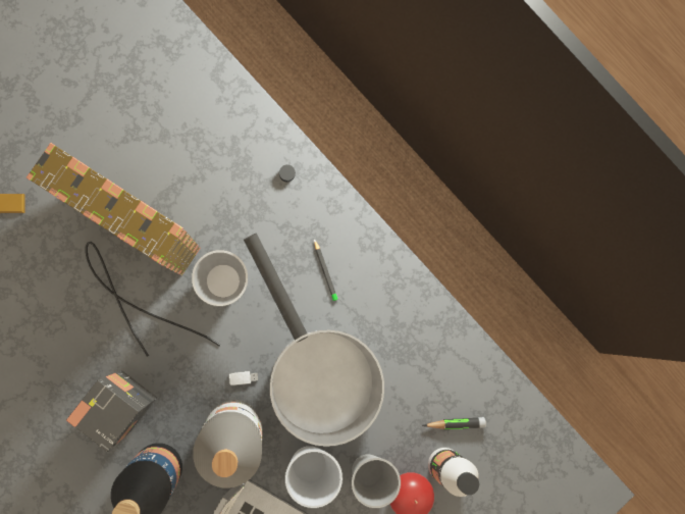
From the bottle at (x=229, y=445) to the surface at (x=267, y=5) it is 132 cm.
From the viewpoint of this photo, the cup at (x=219, y=277) is 125 cm away.
The camera sees the surface at (x=525, y=429) at a depth of 128 cm.
A straight line from the surface at (x=132, y=237) to the marker at (x=459, y=423) would be 61 cm long.
As for the surface at (x=267, y=5) and the bottle at (x=229, y=445), the farther away is the surface at (x=267, y=5).
From the look of it, the marker at (x=459, y=423) is 126 cm from the camera.
